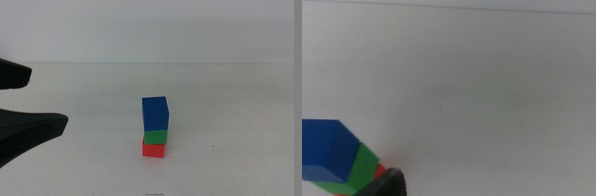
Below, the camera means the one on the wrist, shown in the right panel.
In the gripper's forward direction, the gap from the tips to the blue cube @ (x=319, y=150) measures 198 millimetres.
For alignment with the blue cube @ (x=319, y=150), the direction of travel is left.
